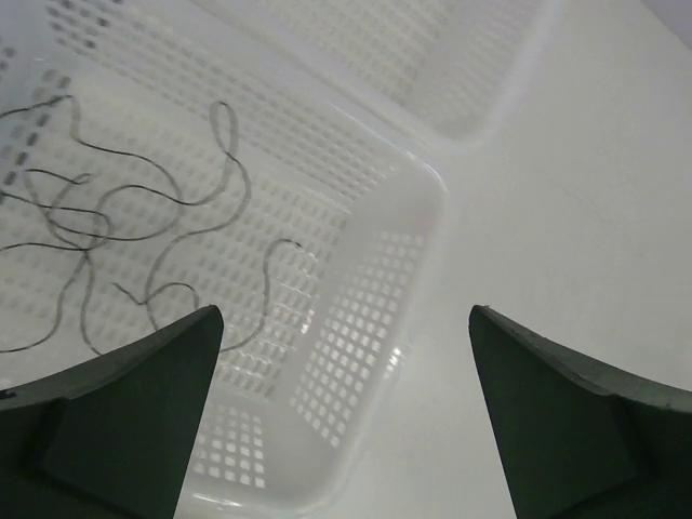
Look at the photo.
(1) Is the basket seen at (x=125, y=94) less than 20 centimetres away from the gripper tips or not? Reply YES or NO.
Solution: NO
